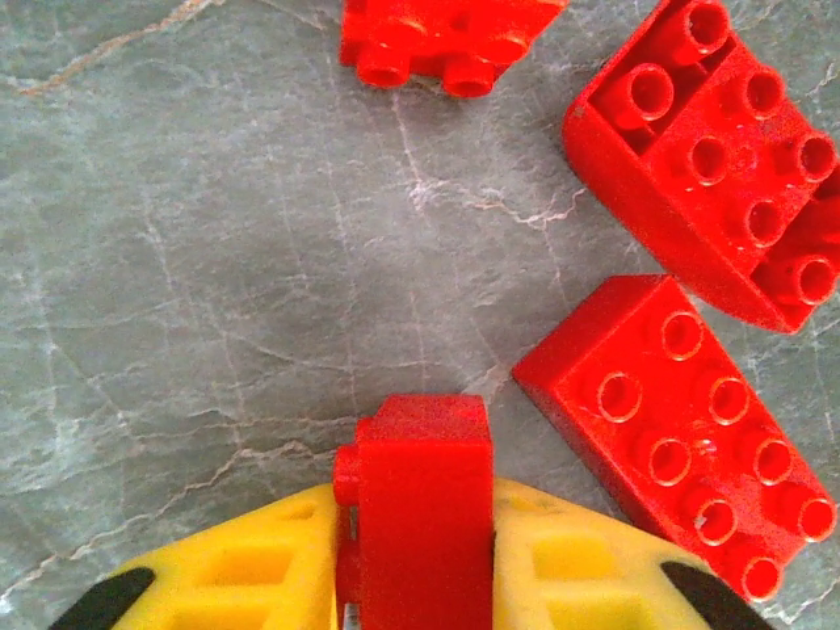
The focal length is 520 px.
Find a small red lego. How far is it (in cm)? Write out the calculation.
Position in the image: (462, 42)
Endpoints: (341, 48), (529, 48)
Apparent span = 529 - 341 = 188 px
True span: about 3.2 cm
Depth = focal length * true span / apparent span = 520 * 3.2 / 188 = 8.9 cm
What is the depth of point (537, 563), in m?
0.066
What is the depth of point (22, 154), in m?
0.089
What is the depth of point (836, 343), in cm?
12.6
